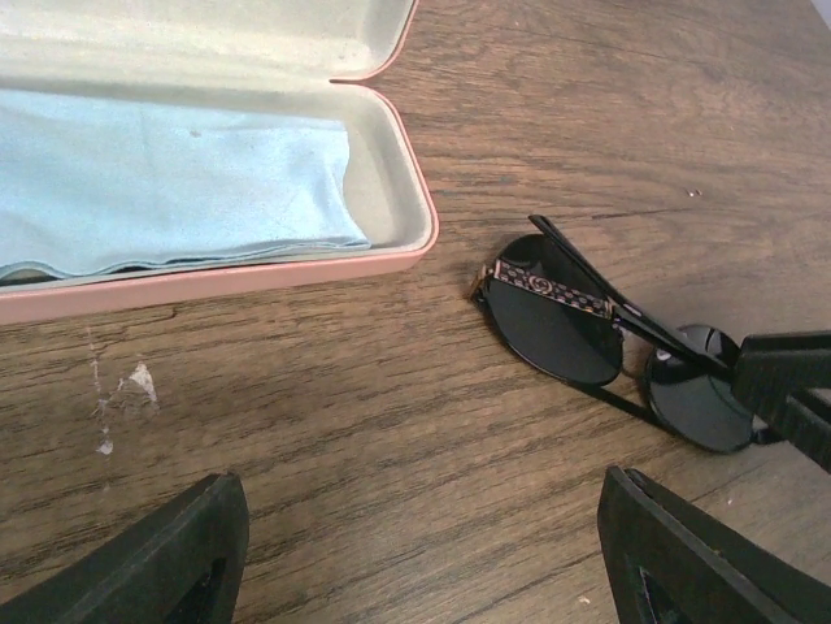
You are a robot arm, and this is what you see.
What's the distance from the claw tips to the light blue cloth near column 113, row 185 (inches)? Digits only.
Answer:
4.6
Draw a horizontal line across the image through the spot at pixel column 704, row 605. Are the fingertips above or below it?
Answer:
above
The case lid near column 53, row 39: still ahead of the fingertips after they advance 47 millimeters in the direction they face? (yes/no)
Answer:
yes
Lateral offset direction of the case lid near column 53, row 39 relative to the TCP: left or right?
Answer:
left
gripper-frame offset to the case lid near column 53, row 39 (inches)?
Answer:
left by 3.9, then up by 3.2, then forward by 3.3
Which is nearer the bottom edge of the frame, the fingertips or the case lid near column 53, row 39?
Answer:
the fingertips
